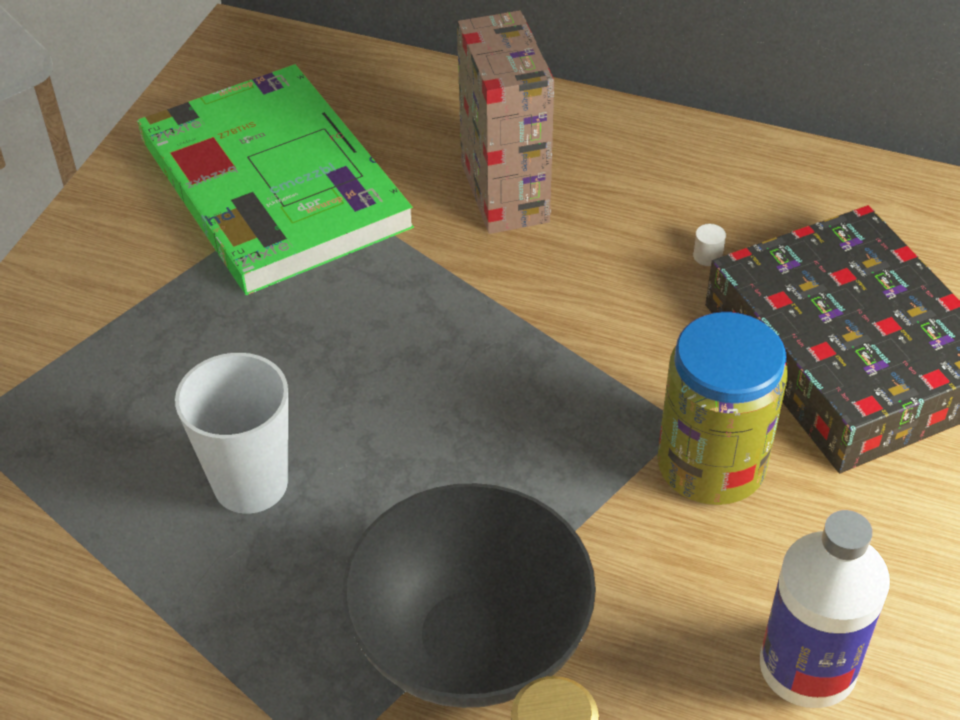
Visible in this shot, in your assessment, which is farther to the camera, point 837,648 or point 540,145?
point 540,145

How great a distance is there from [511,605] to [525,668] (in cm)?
5.7

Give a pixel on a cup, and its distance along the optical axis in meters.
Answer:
(232,409), 1.158 meters

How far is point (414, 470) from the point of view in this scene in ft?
3.892

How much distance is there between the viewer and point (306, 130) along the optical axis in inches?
56.31

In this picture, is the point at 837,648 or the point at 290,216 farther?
the point at 290,216

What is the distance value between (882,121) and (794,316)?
33.4 centimetres

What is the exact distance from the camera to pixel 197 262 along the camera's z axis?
1348 millimetres

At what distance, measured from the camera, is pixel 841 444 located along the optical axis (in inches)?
45.57

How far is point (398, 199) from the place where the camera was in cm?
136.3

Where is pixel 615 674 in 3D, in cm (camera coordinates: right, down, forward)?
(9.7, 22.6, 106.2)

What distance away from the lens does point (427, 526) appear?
1.101m

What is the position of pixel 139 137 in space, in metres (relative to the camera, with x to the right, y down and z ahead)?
(-0.338, -0.221, 1.467)

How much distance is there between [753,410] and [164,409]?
489mm

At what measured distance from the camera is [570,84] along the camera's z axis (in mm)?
1514

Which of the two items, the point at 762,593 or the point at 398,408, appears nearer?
the point at 762,593

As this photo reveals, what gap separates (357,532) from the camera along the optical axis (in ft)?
3.762

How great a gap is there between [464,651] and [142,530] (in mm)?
275

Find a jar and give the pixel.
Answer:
(721, 408)
